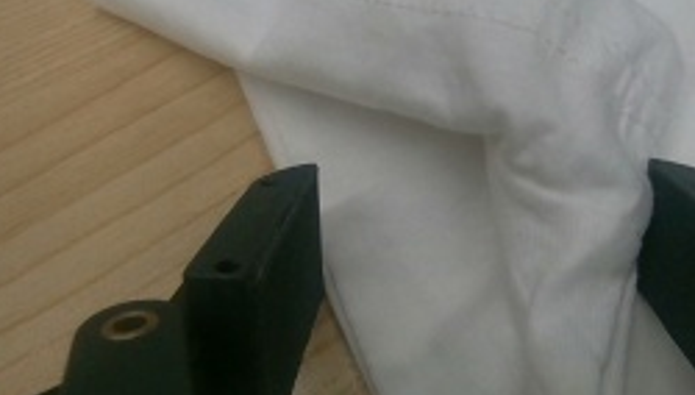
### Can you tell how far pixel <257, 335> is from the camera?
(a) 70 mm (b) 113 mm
(a)

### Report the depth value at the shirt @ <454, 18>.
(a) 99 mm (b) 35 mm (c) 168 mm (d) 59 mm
(a)

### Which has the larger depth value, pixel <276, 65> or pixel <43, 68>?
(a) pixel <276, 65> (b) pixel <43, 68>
(b)

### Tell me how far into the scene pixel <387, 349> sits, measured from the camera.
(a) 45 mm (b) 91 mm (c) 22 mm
(b)

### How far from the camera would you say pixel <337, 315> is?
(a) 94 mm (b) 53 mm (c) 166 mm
(a)

